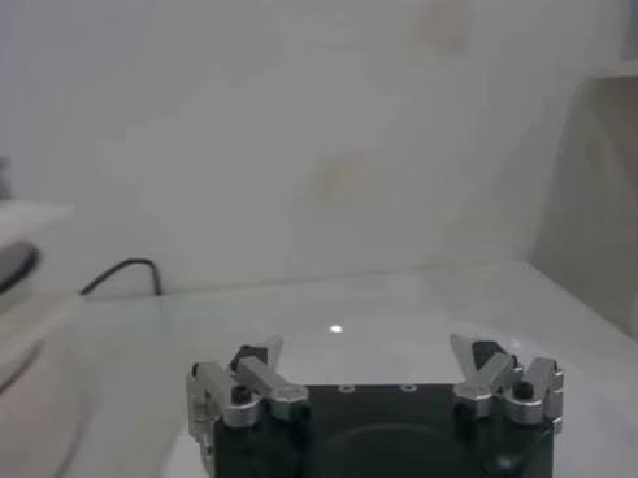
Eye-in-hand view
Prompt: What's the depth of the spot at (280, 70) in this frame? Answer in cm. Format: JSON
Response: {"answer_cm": 53.5}

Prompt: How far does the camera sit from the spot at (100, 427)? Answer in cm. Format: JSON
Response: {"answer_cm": 36.4}

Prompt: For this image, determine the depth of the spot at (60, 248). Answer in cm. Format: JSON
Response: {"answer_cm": 58.7}

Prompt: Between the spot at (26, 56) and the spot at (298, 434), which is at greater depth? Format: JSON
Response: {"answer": "spot at (26, 56)"}

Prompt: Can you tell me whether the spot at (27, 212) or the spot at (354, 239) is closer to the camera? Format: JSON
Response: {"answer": "spot at (27, 212)"}

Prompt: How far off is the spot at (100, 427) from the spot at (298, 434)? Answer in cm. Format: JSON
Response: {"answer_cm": 30.2}

